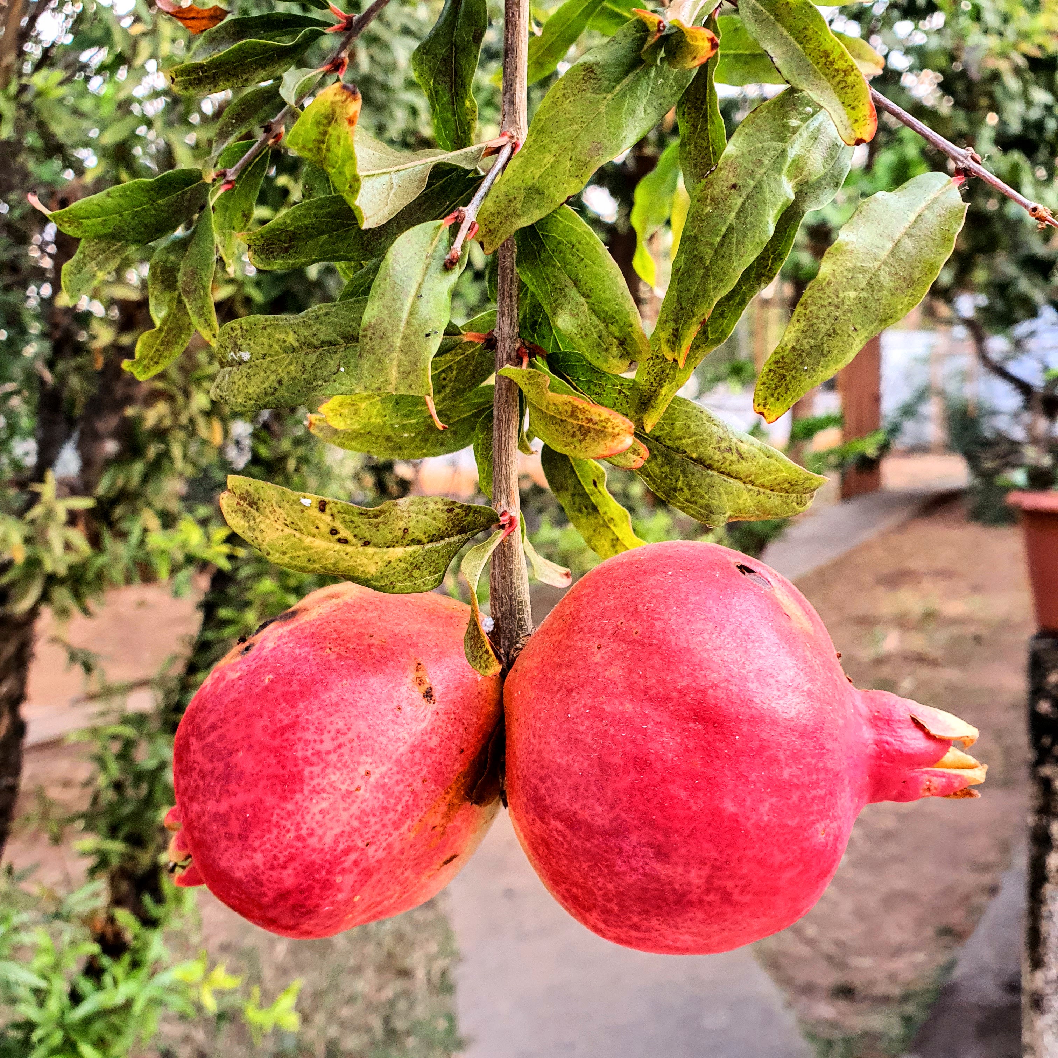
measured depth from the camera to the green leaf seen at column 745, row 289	0.304 metres
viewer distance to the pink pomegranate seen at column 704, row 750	0.291 metres
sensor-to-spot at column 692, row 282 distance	0.293 metres
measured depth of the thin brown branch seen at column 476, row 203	0.300 metres
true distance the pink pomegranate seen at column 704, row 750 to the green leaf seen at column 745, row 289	0.098 metres
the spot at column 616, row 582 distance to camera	0.315 metres
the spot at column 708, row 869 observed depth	0.291 metres
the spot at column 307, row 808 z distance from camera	0.302 metres
